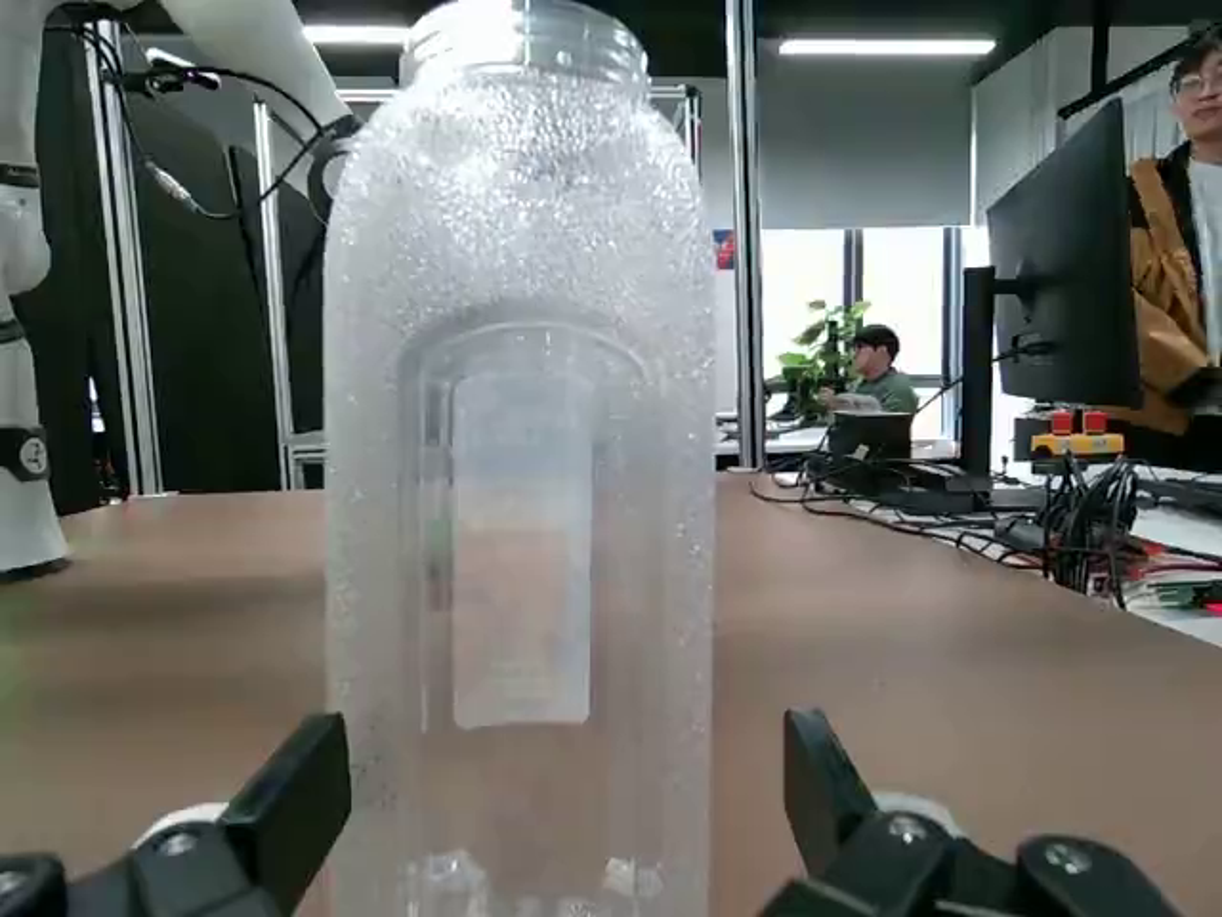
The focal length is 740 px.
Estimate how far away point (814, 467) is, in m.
1.225
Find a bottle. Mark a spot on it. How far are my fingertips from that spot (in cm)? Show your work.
Where the fingertips would meet: pixel (572, 721), depth ≈ 15.6 cm
Bottle: pixel (520, 247), depth ≈ 13.9 cm
Ahead = object depth - fingertip depth = 13.9 - 15.6 = -1.7 cm
Right of the fingertips ≈ -0.9 cm
Down from the fingertips ≈ -9.5 cm
Straight-line distance = sqrt(ahead^2 + right^2 + down^2) = sqrt((-1.7)^2 + (-0.9)^2 + (-9.5)^2) = 9.7 cm
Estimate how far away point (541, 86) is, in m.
0.142
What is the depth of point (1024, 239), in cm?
99.9
